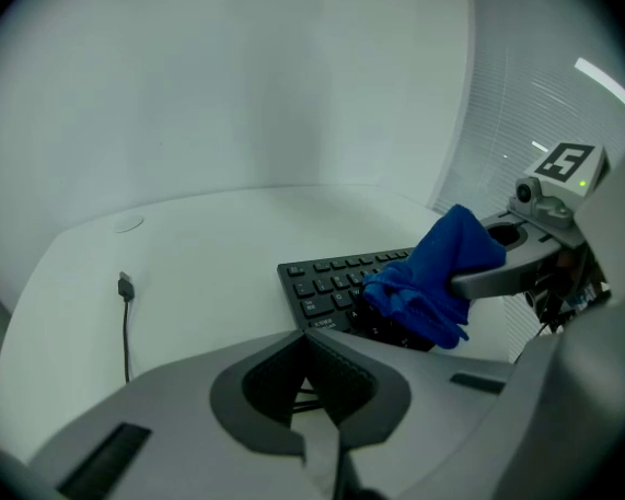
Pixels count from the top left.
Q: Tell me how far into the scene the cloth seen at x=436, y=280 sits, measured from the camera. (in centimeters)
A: 11
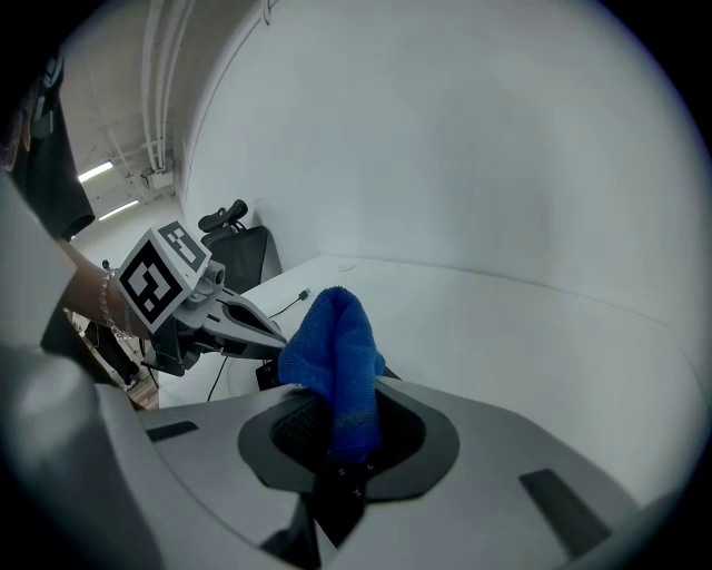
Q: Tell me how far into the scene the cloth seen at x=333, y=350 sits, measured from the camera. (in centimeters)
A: 9
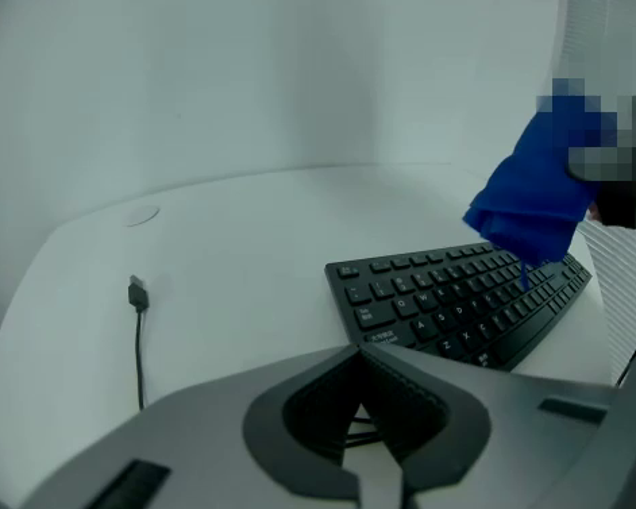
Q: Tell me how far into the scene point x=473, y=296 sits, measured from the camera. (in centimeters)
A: 14
